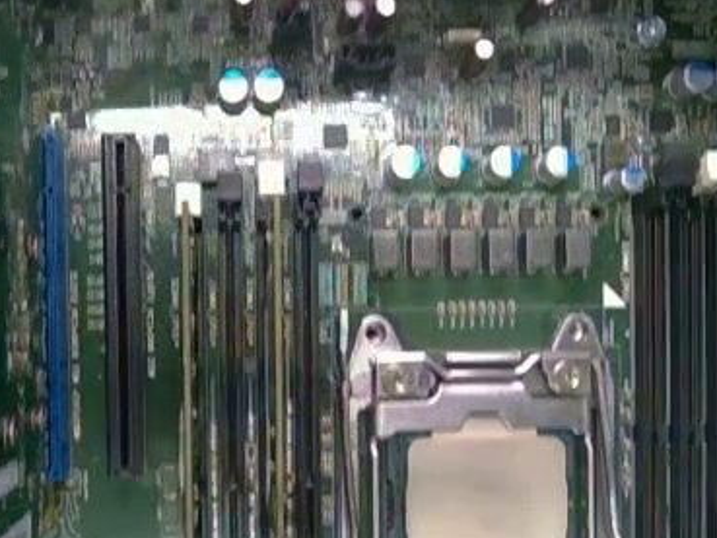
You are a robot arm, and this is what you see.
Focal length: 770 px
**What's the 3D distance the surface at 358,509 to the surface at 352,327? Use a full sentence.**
A straight line from the surface at 358,509 to the surface at 352,327 would be 1.9 in long.

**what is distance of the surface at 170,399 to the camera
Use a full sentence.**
The distance between the lens and the surface at 170,399 is 7.9 in.

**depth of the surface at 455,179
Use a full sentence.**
Measured from the camera, the surface at 455,179 is 8.3 in away.

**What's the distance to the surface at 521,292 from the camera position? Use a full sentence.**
Looking through the camera, the surface at 521,292 is about 8.6 in away.

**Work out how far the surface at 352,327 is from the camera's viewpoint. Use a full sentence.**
In this image, the depth of the surface at 352,327 is roughly 8.3 in.

